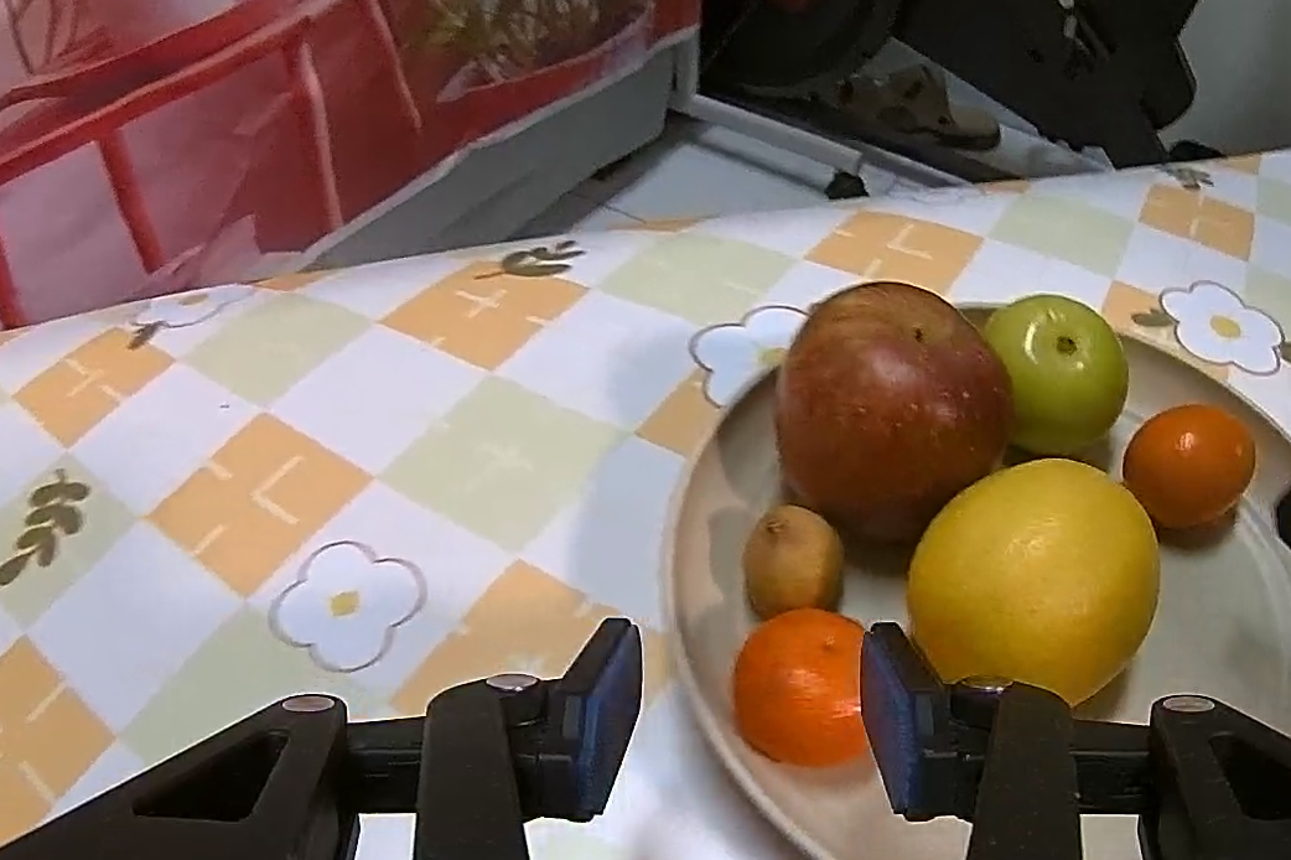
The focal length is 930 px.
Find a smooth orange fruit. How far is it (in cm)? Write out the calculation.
Location: (796, 690)
Opposite edges: (796, 610), (800, 765)
Size in pixels = sqrt((800 - 796)^2 + (765 - 610)^2) = 155 px
Actual size ≈ 3.5 cm
Depth = focal length * actual size / size in pixels = 930 * 3.5 / 155 = 21.0 cm
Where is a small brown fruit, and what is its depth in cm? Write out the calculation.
Location: (796, 557)
Opposite edges: (742, 567), (843, 551)
Size in pixels = sqrt((843 - 742)^2 + (567 - 551)^2) = 102 px
Actual size ≈ 2.5 cm
Depth = focal length * actual size / size in pixels = 930 * 2.5 / 102 = 22.8 cm
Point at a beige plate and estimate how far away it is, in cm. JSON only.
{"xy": [1276, 635], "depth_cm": 23.0}
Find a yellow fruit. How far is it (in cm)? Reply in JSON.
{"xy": [1036, 568], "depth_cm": 18.5}
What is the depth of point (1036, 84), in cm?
111.1
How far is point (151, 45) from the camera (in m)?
0.554
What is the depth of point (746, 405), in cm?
25.4
